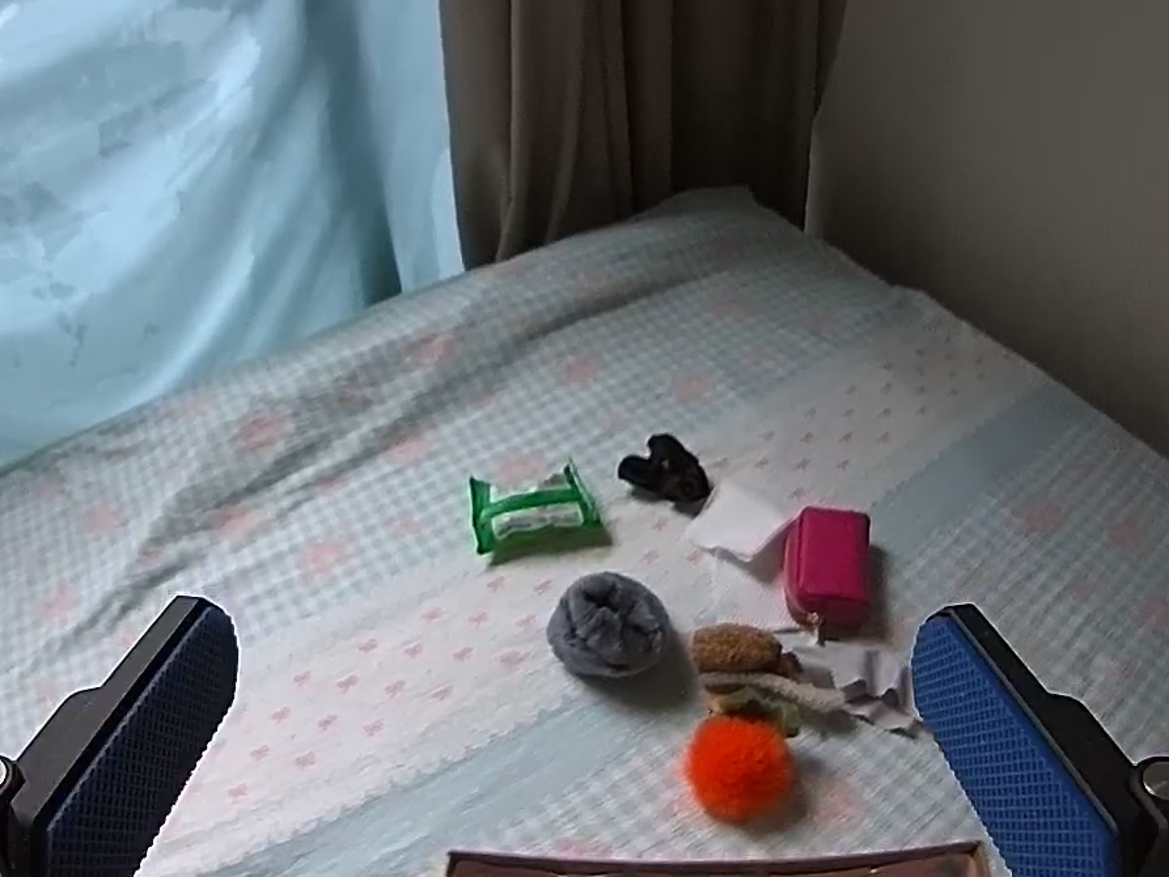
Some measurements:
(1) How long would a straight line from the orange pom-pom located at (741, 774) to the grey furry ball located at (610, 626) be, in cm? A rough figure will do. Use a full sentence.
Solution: In the real scene, the orange pom-pom located at (741, 774) and the grey furry ball located at (610, 626) are separated by 14 cm, point to point.
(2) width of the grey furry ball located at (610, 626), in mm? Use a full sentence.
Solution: The real-world width of the grey furry ball located at (610, 626) is close to 89 mm.
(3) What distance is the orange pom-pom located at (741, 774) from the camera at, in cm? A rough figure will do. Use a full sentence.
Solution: The distance between the lens and the orange pom-pom located at (741, 774) is 48 cm.
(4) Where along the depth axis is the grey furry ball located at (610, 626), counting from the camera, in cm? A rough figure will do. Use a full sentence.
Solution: From where the picture was taken, the grey furry ball located at (610, 626) is about 56 cm away.
